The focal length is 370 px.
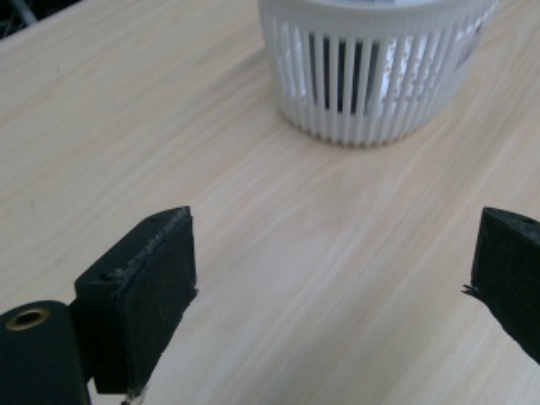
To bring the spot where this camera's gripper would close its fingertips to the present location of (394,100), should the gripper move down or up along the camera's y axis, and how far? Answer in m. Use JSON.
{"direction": "up", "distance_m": 0.066}

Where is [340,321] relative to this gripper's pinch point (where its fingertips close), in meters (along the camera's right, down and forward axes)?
(0.016, 0.053, 0.071)

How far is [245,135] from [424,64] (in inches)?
4.97

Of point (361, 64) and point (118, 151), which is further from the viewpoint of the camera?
point (118, 151)

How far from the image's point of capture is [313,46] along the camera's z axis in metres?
0.187

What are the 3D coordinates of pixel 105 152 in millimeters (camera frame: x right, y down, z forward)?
(-115, -35, 268)

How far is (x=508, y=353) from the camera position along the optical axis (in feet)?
0.537

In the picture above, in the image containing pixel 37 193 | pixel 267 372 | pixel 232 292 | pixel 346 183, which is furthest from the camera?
pixel 37 193

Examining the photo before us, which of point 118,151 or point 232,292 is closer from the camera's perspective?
point 232,292

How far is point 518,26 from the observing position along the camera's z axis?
295 mm

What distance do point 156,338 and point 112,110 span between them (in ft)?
0.835

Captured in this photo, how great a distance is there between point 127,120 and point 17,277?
0.417 feet

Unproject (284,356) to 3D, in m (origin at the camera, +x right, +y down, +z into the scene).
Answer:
(0.007, 0.075, 0.177)

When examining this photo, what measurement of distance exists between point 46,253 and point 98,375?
18.5 centimetres

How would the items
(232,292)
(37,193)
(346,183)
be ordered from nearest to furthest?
(232,292), (346,183), (37,193)

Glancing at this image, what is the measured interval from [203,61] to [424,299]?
9.95 inches

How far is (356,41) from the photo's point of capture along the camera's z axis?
171 mm

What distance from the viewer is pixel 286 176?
237mm

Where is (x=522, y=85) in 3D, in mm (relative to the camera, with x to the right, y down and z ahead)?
(189, -88, 258)

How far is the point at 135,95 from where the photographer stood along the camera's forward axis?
0.299 metres

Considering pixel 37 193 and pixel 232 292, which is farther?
pixel 37 193

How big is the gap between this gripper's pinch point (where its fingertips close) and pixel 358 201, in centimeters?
11.3

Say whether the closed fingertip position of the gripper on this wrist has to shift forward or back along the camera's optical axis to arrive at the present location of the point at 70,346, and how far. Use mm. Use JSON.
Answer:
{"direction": "back", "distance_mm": 55}

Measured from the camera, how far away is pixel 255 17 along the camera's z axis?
34.2 centimetres

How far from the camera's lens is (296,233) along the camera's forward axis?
0.213m

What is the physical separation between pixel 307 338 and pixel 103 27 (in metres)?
0.343

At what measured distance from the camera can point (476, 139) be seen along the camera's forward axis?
23.5 cm
